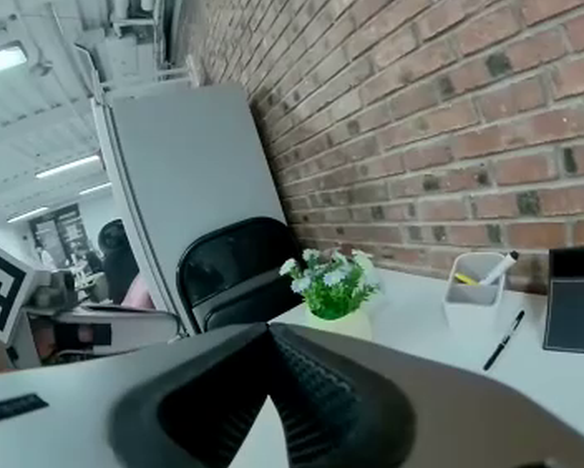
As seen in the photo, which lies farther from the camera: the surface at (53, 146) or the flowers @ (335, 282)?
The surface at (53, 146).

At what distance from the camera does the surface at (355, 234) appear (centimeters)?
76.7 cm.

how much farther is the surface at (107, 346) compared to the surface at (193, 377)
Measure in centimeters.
9.0 cm.

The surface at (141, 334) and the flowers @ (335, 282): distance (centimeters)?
31.3 cm.

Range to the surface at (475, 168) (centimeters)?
40.3 cm.

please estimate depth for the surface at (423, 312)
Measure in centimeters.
47.1 cm.

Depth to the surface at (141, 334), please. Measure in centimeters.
16.5 cm.

